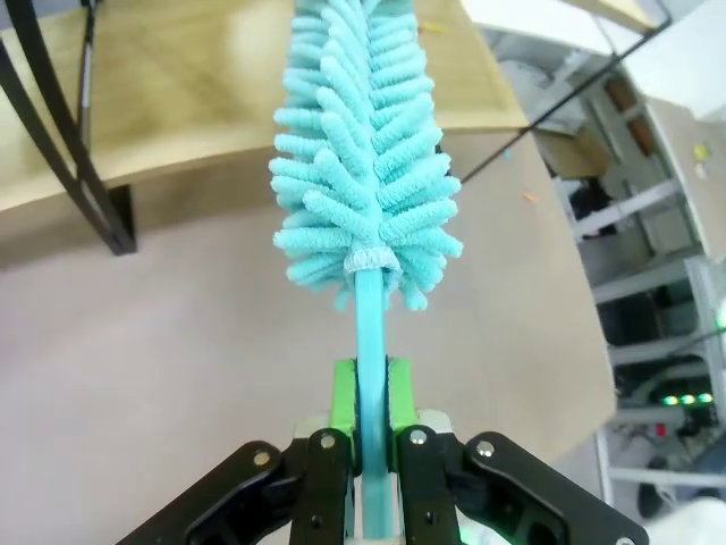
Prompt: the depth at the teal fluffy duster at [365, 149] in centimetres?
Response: 13.8 cm

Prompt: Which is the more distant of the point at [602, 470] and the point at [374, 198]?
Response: the point at [602, 470]

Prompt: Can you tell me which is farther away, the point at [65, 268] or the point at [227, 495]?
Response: the point at [65, 268]

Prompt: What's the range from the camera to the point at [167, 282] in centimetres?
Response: 39.1 cm

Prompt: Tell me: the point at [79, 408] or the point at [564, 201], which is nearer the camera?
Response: the point at [79, 408]

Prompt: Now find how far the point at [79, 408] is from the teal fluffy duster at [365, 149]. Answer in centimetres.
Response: 38.6 cm

